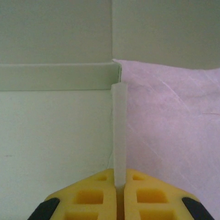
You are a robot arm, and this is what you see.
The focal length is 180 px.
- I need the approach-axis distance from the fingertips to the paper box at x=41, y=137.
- Approximately 3.2 cm.
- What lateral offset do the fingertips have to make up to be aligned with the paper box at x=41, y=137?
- 5.2 cm left.
